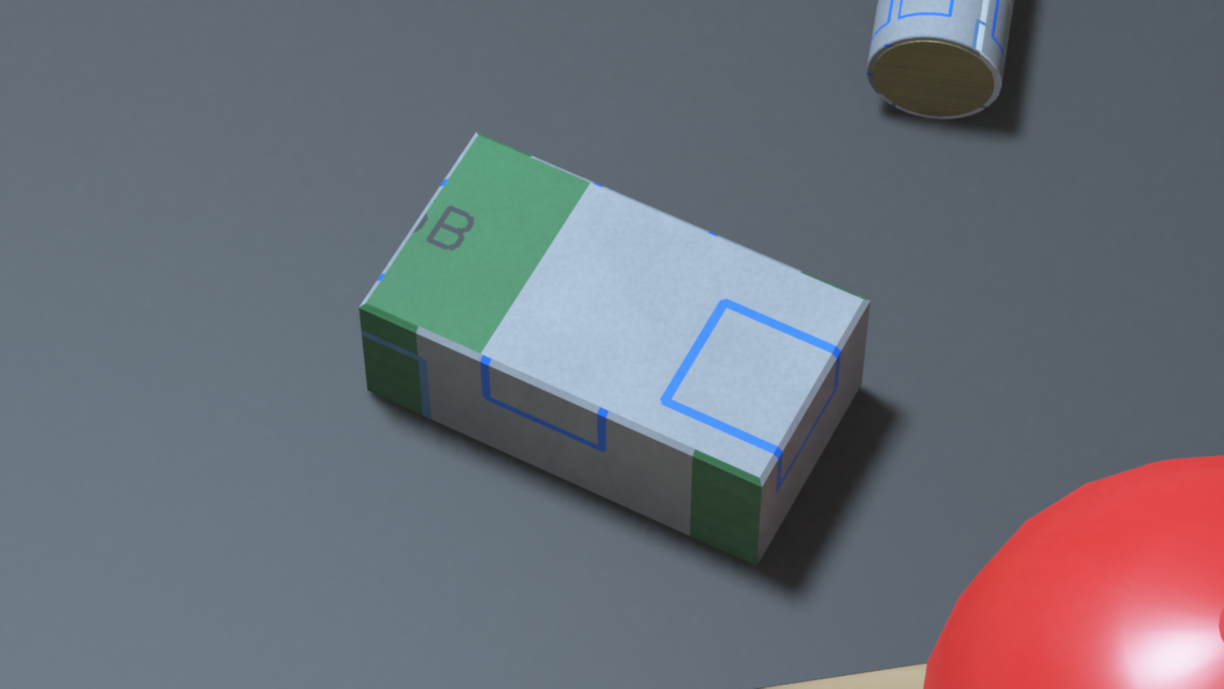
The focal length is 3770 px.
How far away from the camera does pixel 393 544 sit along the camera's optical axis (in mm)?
551

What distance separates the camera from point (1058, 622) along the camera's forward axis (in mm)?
467

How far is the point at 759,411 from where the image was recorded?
21.05 inches

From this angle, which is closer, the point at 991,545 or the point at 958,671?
the point at 958,671

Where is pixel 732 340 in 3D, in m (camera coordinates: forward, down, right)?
(0.541, -0.001, 0.017)

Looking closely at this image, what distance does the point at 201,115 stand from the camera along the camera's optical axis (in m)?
0.593

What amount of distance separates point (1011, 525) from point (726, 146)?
0.261ft

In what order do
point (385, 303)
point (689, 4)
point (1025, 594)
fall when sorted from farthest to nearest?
point (689, 4)
point (385, 303)
point (1025, 594)

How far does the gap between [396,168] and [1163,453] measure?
12.7 cm

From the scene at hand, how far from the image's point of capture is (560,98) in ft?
1.951

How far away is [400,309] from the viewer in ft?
1.785

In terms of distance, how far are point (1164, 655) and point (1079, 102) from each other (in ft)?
0.510

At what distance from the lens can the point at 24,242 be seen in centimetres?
58.0

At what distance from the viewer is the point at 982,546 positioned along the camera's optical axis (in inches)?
21.67

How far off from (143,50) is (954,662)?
0.190 meters

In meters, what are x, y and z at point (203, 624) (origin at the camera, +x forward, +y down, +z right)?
(0.544, 0.040, -0.059)

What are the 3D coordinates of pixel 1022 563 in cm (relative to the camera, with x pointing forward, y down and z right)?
(47.9, 2.8, 5.2)

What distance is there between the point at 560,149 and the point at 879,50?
0.171 ft

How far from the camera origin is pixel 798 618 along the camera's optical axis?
1.785ft

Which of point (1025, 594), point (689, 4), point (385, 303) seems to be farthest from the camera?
point (689, 4)

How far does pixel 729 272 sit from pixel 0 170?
120mm

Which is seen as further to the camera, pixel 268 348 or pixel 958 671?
pixel 268 348
